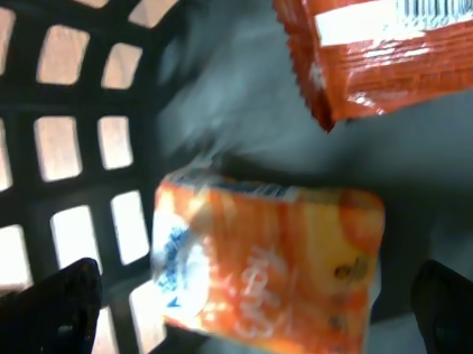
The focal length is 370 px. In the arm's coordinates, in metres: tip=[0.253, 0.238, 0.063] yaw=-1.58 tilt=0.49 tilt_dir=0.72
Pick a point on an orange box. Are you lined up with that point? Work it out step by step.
Orange box: pixel (268, 259)
Where the gripper would land: (265, 263)
Gap right in the picture ≈ 0.001 m
Gap up in the picture ≈ 0.001 m
Picture right, in the arm's axes = (cos(yaw), sin(yaw)) = (cos(-1.58), sin(-1.58)) = (-0.009, -1.000)
Picture up, in the arm's axes = (-sin(yaw), cos(yaw)) = (1.000, -0.009)
Move = gap right × picture right + gap up × picture up = 0.001 × (-0.009, -1.000) + 0.001 × (1.000, -0.009) = (0.001, -0.001) m
Goal = tip + move = (0.253, 0.238) + (0.001, -0.001) = (0.254, 0.237) m
Distance to move = √(0.001² + (-0.001)²) = 0.001 m
Lined up (within 0.02 m)? 0.001 < 0.02, so yes
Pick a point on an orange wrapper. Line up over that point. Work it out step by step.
Orange wrapper: pixel (419, 28)
Where the gripper would land: (265, 263)
Gap right in the picture ≈ 0.038 m
Gap up in the picture ≈ 0.065 m
Picture right, in the arm's axes = (cos(yaw), sin(yaw)) = (cos(-1.58), sin(-1.58)) = (-0.009, -1.000)
Picture up, in the arm's axes = (-sin(yaw), cos(yaw)) = (1.000, -0.009)
Move = gap right × picture right + gap up × picture up = 0.038 × (-0.009, -1.000) + 0.065 × (1.000, -0.009) = (0.065, -0.039) m
Goal = tip + move = (0.253, 0.238) + (0.065, -0.039) = (0.318, 0.199) m
Distance to move = √(0.065² + (-0.039)²) = 0.076 m
Lined up before the move (within 0.02 m)? 0.076 ≥ 0.02, so no
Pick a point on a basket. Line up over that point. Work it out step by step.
Basket: pixel (28, 142)
Where the gripper would land: (265, 263)
Gap right in the picture ≈ -0.064 m
Gap up in the picture ≈ 0.034 m
Picture right, in the arm's axes = (cos(yaw), sin(yaw)) = (cos(-1.58), sin(-1.58)) = (-0.009, -1.000)
Picture up, in the arm's axes = (-sin(yaw), cos(yaw)) = (1.000, -0.009)
Move = gap right × picture right + gap up × picture up = -0.064 × (-0.009, -1.000) + 0.034 × (1.000, -0.009) = (0.035, 0.064) m
Goal = tip + move = (0.253, 0.238) + (0.035, 0.064) = (0.288, 0.302) m
Distance to move = √(0.035² + 0.064²) = 0.073 m
Lined up before the move (within 0.02 m)? 0.073 ≥ 0.02, so no
